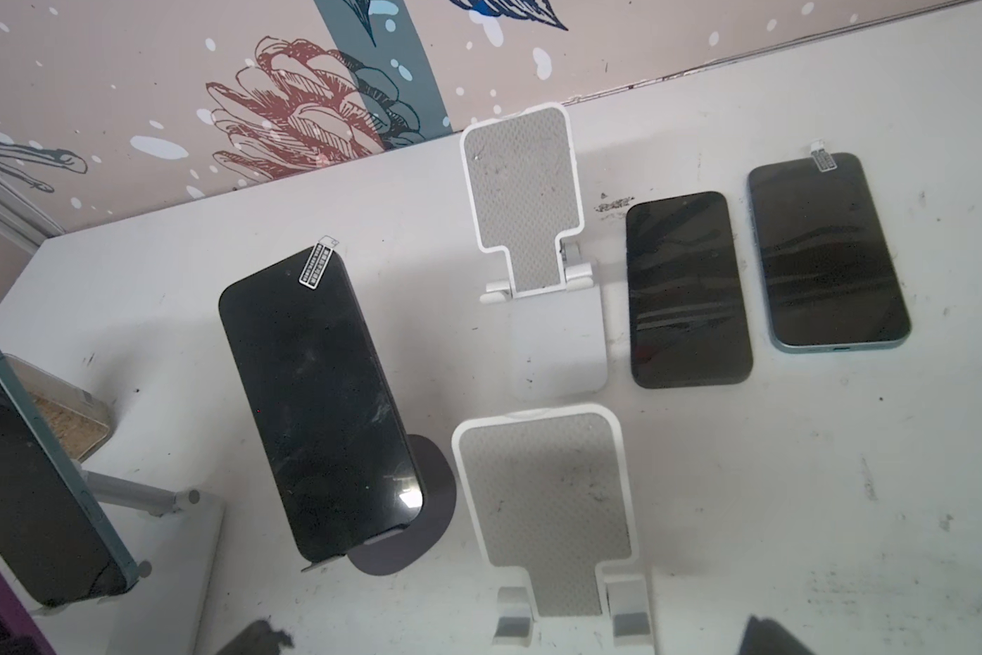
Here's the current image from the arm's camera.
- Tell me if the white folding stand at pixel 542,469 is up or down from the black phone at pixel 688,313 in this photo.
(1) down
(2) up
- 1
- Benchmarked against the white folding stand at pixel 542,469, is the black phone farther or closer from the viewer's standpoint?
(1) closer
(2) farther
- 2
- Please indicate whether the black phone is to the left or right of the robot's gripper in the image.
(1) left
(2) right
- 2
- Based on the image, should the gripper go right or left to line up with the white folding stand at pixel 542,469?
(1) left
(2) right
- 2
